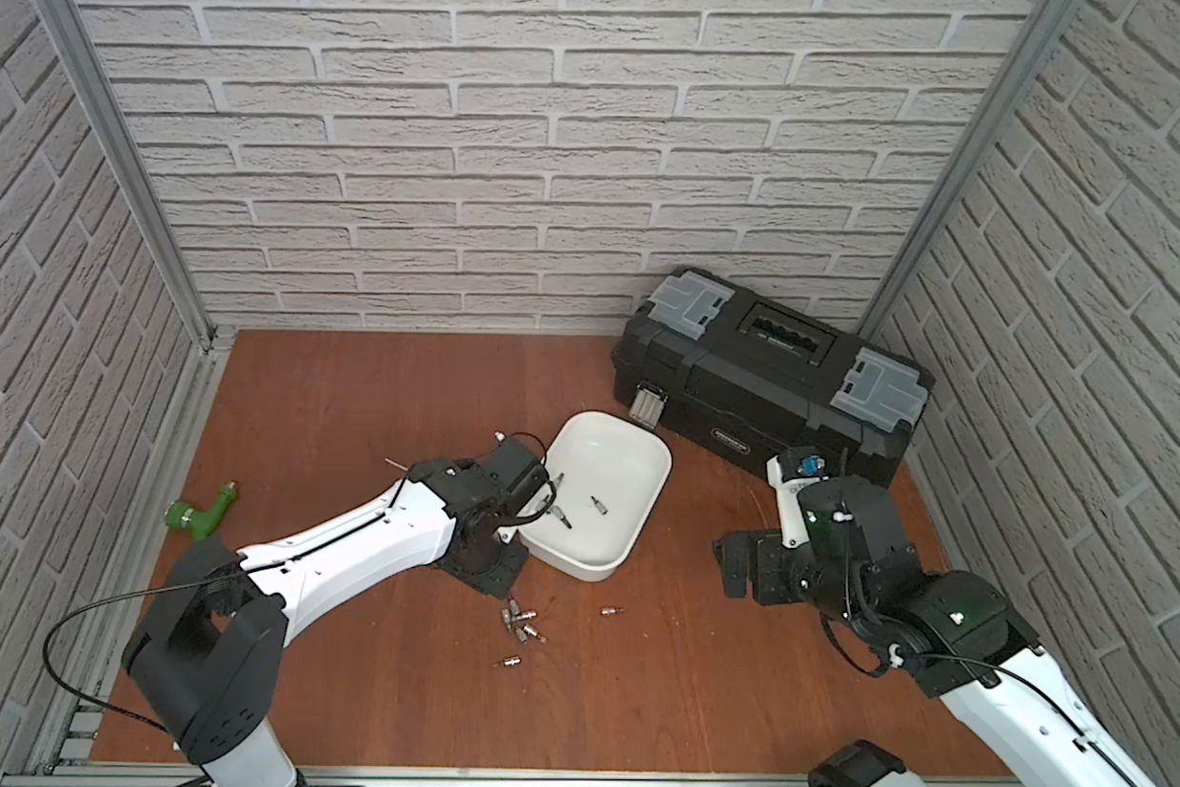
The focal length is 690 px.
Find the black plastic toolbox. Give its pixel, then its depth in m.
(853, 409), 0.901 m
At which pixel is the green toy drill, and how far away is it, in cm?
(207, 526), 97.2 cm
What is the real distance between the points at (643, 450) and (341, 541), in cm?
59.5
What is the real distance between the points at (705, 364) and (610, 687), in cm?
44.3
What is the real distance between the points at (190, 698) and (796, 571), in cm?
50.8
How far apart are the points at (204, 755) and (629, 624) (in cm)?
58.3
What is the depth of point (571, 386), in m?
1.16
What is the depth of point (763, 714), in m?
0.83
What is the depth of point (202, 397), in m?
1.16
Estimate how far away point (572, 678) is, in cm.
86.1
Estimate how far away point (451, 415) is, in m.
1.11
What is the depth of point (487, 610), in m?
0.91
